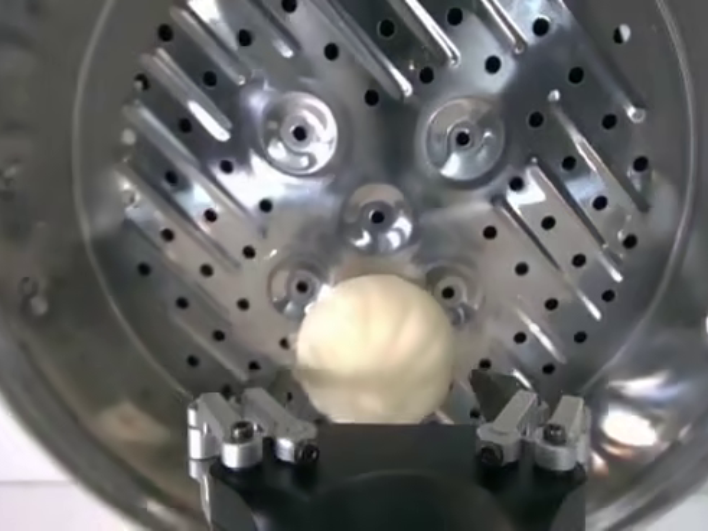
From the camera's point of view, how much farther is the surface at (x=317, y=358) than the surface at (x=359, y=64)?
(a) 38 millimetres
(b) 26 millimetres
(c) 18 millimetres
(a) 38 millimetres
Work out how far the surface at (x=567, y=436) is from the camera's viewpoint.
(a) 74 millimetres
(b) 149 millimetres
(b) 149 millimetres
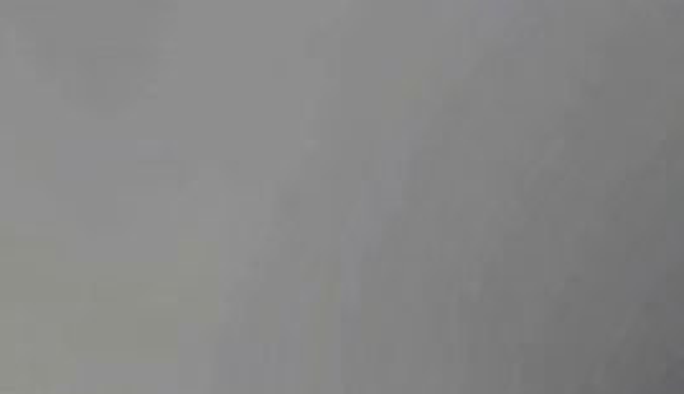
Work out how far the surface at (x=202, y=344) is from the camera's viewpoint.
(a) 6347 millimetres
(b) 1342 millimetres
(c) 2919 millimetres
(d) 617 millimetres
(d) 617 millimetres
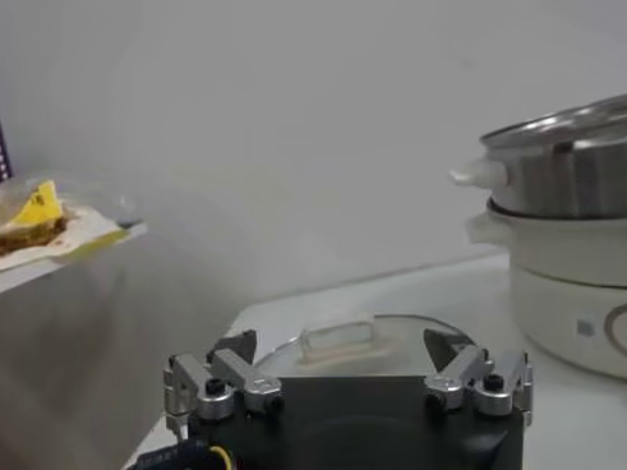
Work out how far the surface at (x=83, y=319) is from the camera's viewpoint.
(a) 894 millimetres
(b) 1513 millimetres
(a) 894 millimetres
